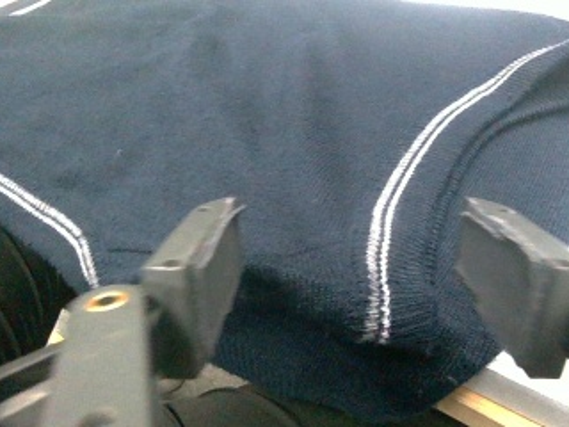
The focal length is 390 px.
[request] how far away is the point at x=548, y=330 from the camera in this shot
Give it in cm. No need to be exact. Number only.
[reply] 7
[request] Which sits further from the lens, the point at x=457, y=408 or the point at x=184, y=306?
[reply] point at x=457, y=408
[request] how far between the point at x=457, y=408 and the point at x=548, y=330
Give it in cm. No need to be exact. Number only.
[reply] 6
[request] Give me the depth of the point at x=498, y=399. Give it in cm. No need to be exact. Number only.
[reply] 12
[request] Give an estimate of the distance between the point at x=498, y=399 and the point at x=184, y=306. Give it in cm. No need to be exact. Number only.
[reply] 11
